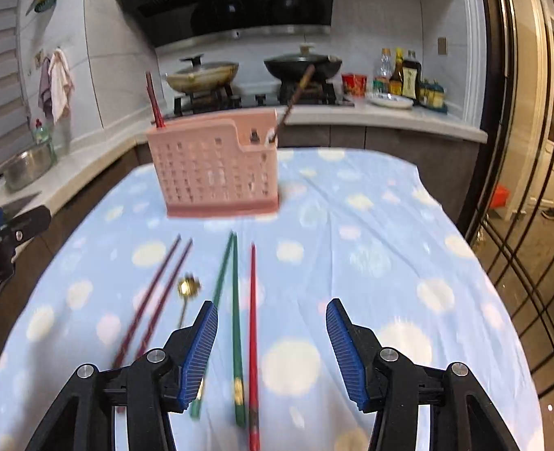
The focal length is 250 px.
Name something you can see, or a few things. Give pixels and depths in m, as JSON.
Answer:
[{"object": "tablecloth", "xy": [392, 214], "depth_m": 0.368}]

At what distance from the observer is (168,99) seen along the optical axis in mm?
1214

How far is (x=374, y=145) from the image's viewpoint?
0.783 metres

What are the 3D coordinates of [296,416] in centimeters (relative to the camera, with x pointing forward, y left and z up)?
(15.6, -1.6, -14.8)

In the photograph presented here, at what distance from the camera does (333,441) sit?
13.5 cm

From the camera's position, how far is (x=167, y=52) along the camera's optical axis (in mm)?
1017

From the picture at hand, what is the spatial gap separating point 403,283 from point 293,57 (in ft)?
2.996

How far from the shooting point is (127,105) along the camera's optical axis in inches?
34.54

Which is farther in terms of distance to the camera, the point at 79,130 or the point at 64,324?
the point at 79,130

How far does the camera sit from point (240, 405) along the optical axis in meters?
0.163

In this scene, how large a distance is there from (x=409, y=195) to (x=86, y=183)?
0.771 metres

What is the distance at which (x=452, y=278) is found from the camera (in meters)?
0.256

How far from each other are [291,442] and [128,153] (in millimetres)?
902

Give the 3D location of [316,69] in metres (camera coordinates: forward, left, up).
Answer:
(0.799, -0.146, 0.579)

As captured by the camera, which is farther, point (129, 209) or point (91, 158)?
point (91, 158)

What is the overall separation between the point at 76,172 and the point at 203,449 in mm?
693

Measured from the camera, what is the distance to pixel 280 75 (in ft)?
2.899

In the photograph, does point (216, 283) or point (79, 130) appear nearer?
point (216, 283)
